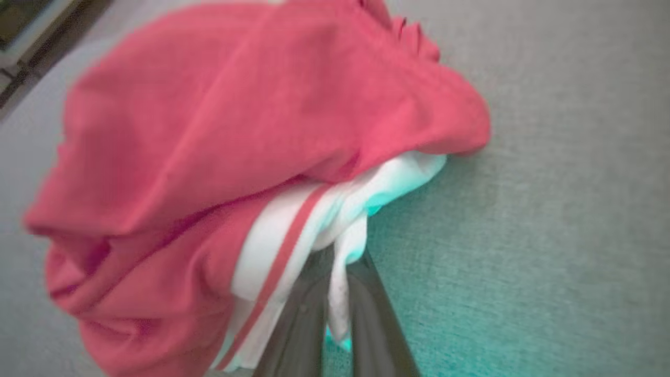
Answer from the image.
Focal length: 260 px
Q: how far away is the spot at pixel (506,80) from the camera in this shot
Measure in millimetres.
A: 154mm
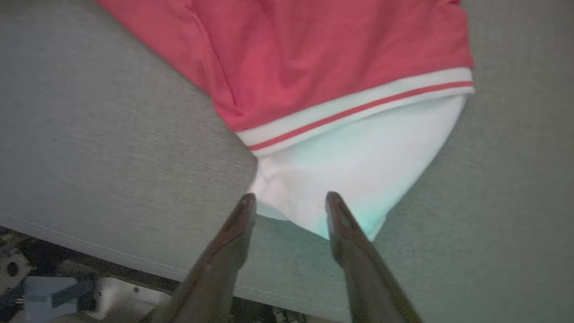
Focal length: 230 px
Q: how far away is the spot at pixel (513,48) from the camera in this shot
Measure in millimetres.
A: 179mm
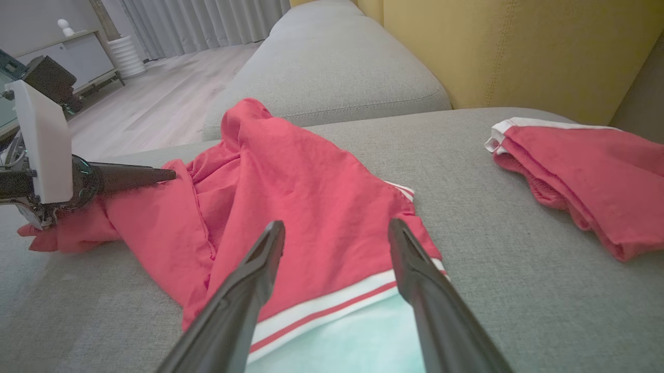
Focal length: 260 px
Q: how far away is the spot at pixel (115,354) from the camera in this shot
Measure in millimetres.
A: 178mm
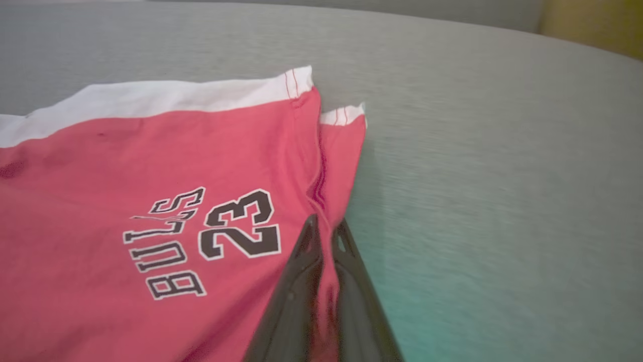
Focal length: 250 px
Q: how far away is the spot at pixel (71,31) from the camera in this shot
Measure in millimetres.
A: 206mm
